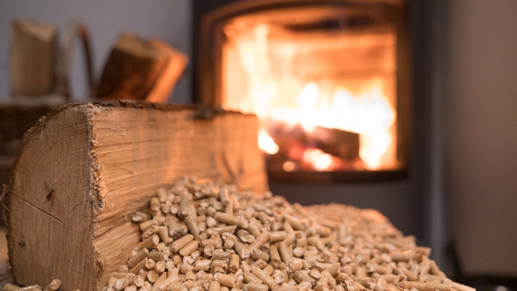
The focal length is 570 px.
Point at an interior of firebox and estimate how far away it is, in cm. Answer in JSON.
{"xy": [315, 85], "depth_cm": 123.5}
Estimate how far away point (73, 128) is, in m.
0.687
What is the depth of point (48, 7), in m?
1.414
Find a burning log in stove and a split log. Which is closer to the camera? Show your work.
Burning log in stove: at (313, 147), depth: about 119.2 cm
Split log: at (140, 70), depth: about 106.2 cm
Compare the depths: 106.2 < 119.2
Answer: split log
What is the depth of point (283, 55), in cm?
127.3
